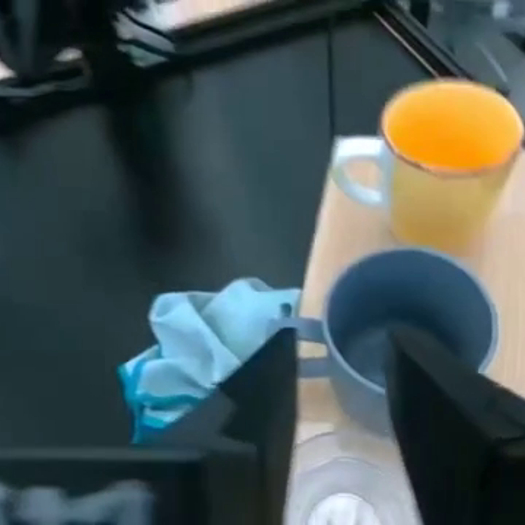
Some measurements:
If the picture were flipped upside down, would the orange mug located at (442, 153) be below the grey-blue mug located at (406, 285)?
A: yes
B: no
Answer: A
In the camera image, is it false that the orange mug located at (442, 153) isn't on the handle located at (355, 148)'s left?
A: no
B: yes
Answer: A
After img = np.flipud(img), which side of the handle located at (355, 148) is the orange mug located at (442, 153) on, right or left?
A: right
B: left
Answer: A
